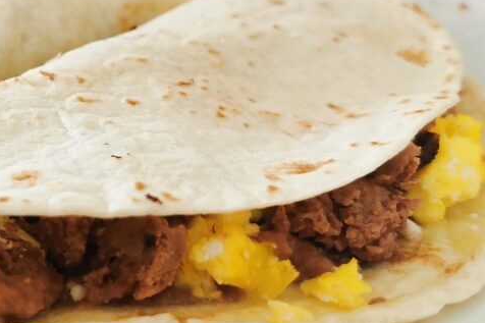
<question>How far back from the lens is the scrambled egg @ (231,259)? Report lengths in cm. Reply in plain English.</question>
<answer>The camera is separated from the scrambled egg @ (231,259) by 27.0 cm.</answer>
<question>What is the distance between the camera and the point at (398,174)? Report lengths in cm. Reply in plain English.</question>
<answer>The point at (398,174) appears at a camera distance of 28.8 cm.</answer>
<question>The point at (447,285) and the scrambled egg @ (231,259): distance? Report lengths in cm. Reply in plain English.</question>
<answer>The actual distance between the point at (447,285) and the scrambled egg @ (231,259) is close to 4.1 cm.</answer>
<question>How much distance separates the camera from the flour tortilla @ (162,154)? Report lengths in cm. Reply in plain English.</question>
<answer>Along the camera's viewing axis, the flour tortilla @ (162,154) is 27.5 cm out.</answer>
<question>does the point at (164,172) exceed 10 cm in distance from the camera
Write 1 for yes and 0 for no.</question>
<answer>1</answer>
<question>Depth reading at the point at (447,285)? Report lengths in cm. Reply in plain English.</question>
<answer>The point at (447,285) appears at a camera distance of 26.3 cm.</answer>
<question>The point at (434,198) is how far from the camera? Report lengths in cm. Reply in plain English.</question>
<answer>The camera is separated from the point at (434,198) by 29.2 cm.</answer>
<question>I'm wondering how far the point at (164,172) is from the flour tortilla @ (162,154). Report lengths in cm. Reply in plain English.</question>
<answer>The distance of the flour tortilla @ (162,154) from the point at (164,172) is about 0.7 cm.</answer>
